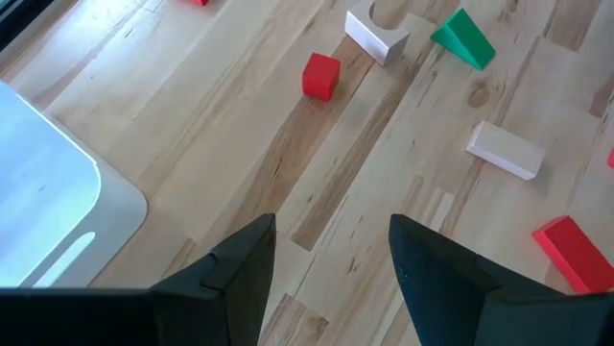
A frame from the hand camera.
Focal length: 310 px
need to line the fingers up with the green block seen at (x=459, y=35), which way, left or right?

That's right.

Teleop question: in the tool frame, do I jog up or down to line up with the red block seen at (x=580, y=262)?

Move the gripper down.

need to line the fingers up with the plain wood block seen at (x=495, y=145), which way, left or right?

That's right.

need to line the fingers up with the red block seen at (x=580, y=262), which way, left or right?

That's right.

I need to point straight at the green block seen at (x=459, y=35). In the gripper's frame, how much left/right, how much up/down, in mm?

Move 142 mm right and 82 mm up.

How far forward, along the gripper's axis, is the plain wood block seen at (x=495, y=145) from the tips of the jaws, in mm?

Approximately 180 mm.

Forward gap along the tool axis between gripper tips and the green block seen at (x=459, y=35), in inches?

9.7 in along the approach axis.

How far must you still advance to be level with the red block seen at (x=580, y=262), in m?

Close to 0.116 m.

